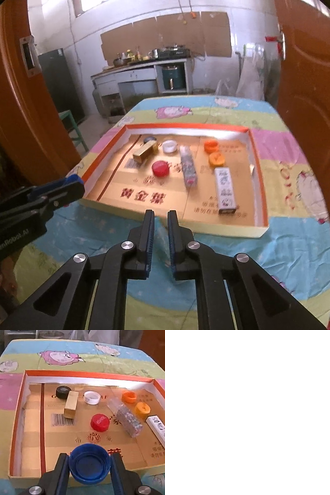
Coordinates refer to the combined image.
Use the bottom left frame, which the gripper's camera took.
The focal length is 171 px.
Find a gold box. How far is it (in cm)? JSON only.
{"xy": [70, 404], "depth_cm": 27.1}
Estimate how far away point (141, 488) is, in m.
0.080
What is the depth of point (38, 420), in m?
0.259
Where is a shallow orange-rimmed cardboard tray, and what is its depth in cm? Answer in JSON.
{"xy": [17, 414], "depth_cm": 23.3}
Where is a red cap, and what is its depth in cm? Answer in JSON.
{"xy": [100, 421], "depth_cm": 26.6}
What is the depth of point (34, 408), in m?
0.278
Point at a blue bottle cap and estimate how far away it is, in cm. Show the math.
Pixel: (89, 465)
Endpoints: (89, 443), (89, 485)
Size in the image = 485 - 443 = 42 px
True size ≈ 3.1 cm
Depth = focal length · true size / size in the image = 171 · 3.1 / 42 = 12.6 cm
